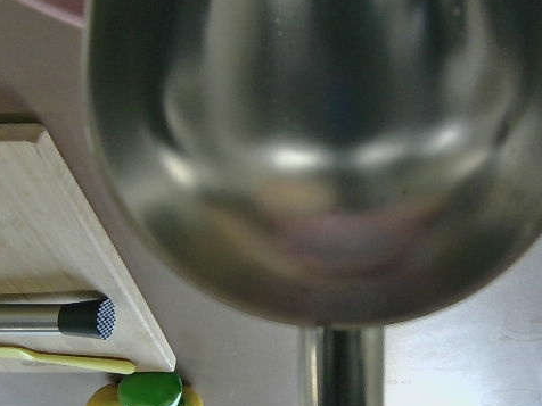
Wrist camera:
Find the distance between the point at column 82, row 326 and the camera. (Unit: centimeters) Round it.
about 41 cm
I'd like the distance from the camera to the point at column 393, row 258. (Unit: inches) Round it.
about 5 in
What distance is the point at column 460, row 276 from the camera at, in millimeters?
about 123 mm
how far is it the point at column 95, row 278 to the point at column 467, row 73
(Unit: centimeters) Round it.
about 34 cm
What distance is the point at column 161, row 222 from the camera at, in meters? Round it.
about 0.12 m
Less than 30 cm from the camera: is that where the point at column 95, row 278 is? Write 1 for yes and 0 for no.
0
